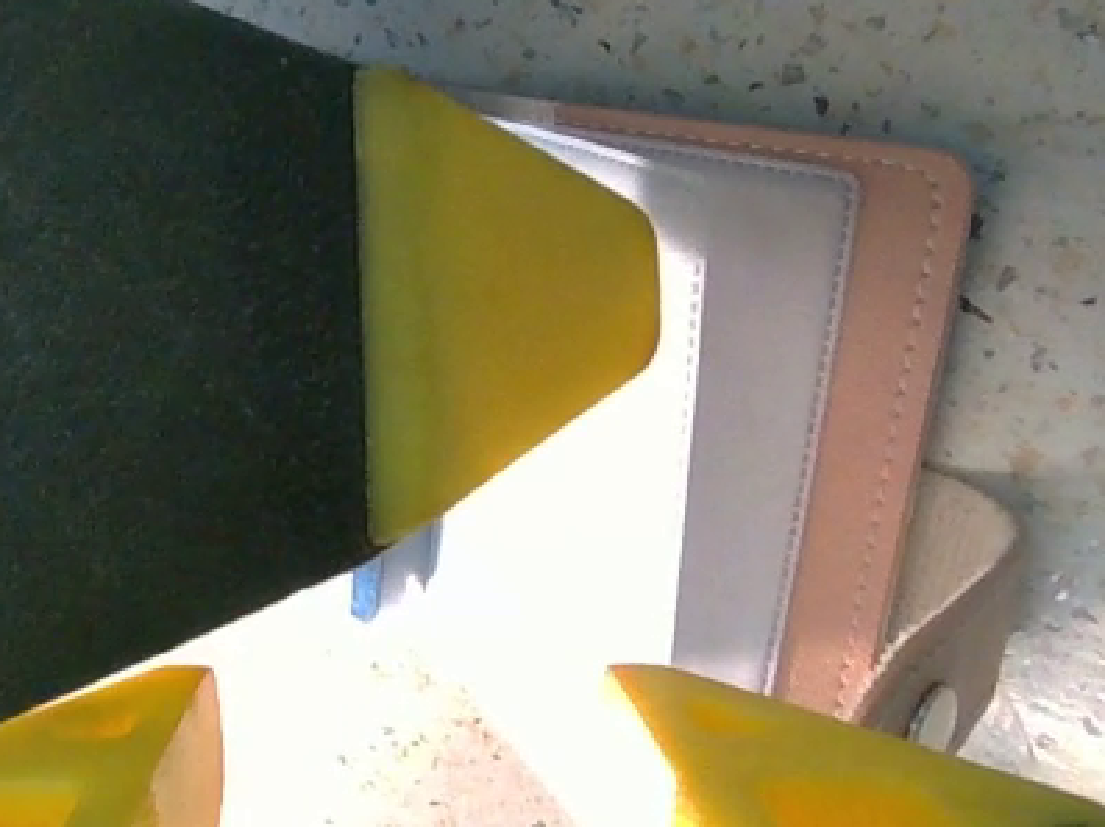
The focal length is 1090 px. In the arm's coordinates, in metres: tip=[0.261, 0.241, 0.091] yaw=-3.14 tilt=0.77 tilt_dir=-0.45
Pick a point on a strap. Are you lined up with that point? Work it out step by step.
Strap: at (950, 611)
Going straight down, the gripper lands at: (775, 496)
Offset right in the picture ≈ 0.030 m
Offset up in the picture ≈ 0.002 m
Picture right, in the arm's axes = (cos(yaw), sin(yaw)) = (cos(-3.14), sin(-3.14)) = (-1.000, -0.002)
Picture up, in the arm's axes = (-sin(yaw), cos(yaw)) = (0.002, -1.000)
Move = offset right * picture right + offset up * picture up = 0.030 * (-1.000, -0.002) + 0.002 * (0.002, -1.000) = (-0.030, -0.002) m
Goal = tip + move = (0.261, 0.241) + (-0.030, -0.002) = (0.231, 0.239) m
Length of the move = sqrt((-0.030)^2 + (-0.002)^2) = 0.030 m
Lined up (within 0.02 m)? 0.030 >= 0.02, so no
